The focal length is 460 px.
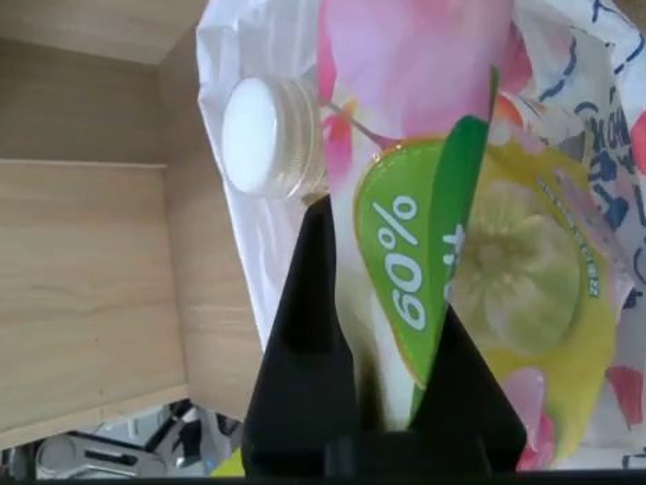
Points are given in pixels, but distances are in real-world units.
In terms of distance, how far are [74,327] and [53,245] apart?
10.1 cm

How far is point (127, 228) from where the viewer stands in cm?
58.5

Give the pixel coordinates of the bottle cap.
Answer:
(261, 131)

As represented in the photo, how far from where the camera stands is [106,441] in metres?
1.629

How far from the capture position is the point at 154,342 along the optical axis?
1.958 ft

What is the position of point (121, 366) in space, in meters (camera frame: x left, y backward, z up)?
(0.254, -0.568, -0.156)

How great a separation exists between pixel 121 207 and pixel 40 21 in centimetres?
22.4

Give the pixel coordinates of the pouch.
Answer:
(477, 242)

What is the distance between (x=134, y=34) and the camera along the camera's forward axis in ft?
1.709

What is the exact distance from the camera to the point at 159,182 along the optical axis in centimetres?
61.7

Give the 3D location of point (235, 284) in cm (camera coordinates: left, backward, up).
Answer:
(9.5, -49.3, -4.5)

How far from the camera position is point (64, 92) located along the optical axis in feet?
1.750

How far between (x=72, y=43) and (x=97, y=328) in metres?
0.343

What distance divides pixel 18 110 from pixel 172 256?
0.248 m

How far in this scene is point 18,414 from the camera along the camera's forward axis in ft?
1.620

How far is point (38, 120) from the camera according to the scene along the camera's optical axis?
0.515 meters
